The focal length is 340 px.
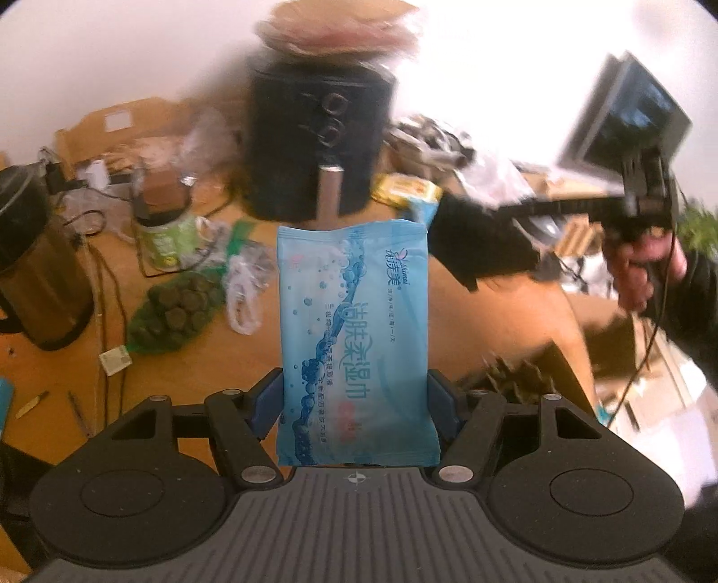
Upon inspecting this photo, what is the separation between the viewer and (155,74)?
53.1 cm

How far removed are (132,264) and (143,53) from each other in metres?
0.505

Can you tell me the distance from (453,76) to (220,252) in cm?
77.1

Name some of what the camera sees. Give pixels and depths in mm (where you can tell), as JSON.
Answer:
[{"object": "wooden table", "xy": [494, 323], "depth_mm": 514}, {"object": "green net bag", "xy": [180, 310]}]

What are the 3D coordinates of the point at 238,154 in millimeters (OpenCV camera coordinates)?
(-238, -290, 604)

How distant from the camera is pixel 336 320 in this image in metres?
0.137

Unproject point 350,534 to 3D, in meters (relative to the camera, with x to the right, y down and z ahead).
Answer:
(-0.001, 0.038, 0.044)

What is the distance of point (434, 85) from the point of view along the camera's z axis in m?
0.766

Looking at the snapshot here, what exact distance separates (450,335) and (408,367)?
37.3cm

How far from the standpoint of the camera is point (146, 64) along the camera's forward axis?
49.9 centimetres

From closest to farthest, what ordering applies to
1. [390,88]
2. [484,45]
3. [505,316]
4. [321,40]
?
[321,40] < [390,88] < [505,316] < [484,45]

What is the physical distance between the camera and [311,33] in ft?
1.000

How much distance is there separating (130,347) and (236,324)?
148 millimetres

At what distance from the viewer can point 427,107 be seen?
2.620ft

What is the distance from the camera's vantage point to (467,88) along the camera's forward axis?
0.786 meters

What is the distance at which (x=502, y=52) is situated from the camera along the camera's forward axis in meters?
0.696

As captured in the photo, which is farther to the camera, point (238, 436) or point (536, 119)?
point (536, 119)

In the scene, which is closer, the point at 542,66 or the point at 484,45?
the point at 484,45
